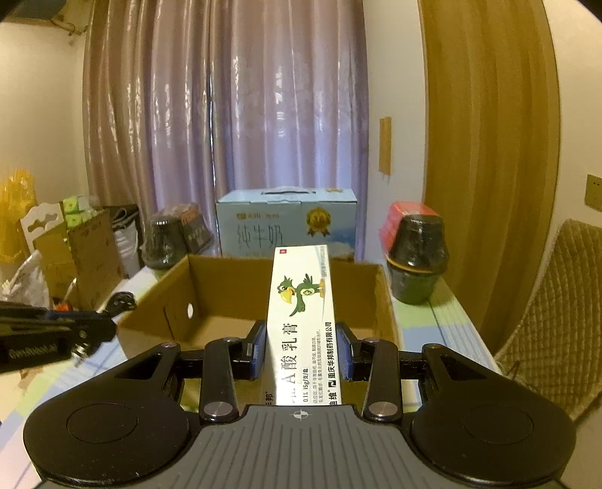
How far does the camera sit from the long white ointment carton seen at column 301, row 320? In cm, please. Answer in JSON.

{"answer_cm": 13.8}

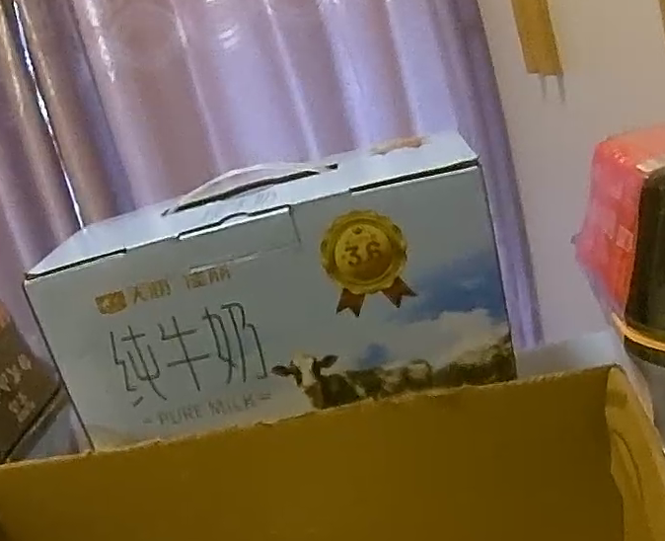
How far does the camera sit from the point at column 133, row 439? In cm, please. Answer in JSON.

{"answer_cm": 44.5}

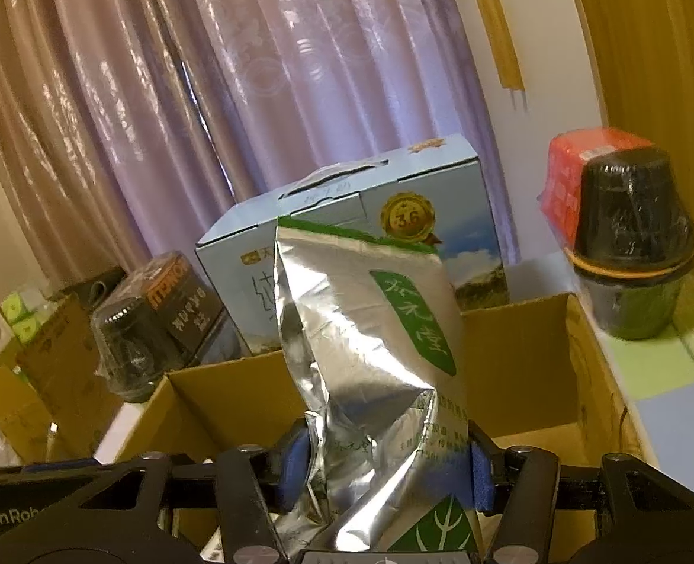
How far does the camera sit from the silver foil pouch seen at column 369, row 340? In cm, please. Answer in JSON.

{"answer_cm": 12.0}

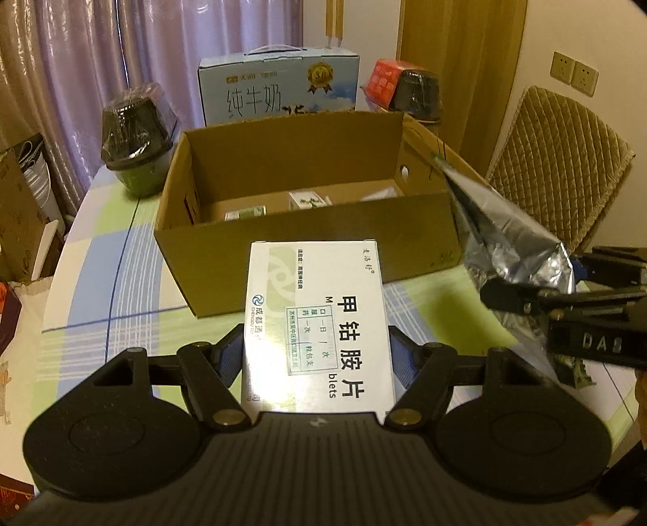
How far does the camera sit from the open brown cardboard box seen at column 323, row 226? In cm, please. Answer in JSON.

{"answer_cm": 26.5}

